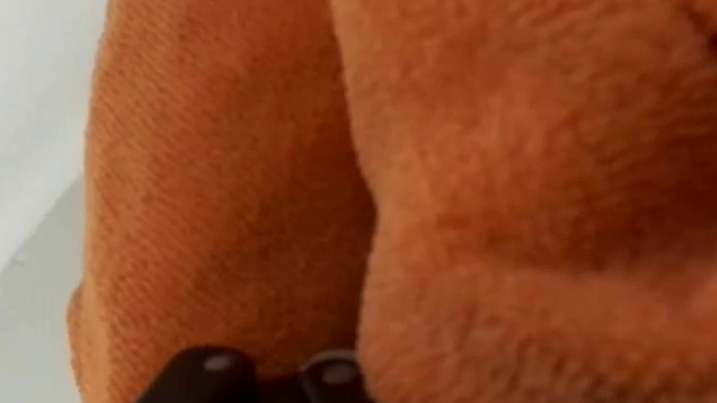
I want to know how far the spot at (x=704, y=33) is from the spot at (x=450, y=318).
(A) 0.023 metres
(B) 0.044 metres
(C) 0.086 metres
B

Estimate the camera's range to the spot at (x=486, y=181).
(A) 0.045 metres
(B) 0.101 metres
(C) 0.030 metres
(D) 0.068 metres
B

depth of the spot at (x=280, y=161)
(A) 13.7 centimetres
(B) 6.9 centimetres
A

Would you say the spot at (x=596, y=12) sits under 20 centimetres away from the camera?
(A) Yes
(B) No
A

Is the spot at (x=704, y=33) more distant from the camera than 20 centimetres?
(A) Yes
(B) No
B

